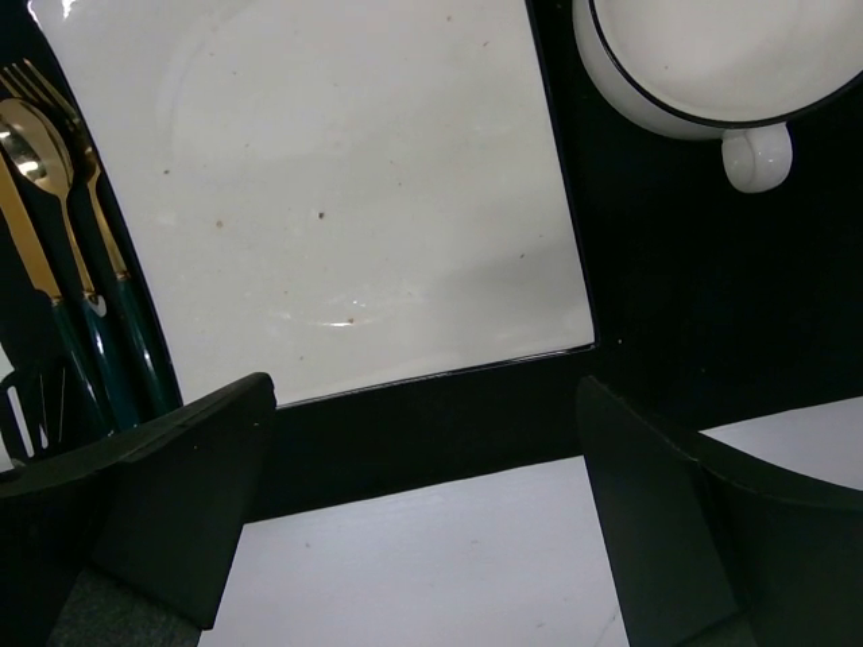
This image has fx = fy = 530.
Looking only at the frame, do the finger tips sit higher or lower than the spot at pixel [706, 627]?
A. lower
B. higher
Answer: B.
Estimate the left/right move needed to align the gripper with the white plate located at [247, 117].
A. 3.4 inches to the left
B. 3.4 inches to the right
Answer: A.
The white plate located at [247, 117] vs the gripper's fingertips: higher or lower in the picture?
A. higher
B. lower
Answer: A.
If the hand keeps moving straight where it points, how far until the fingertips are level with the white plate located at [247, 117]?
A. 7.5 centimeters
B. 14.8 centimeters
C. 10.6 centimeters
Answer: B.
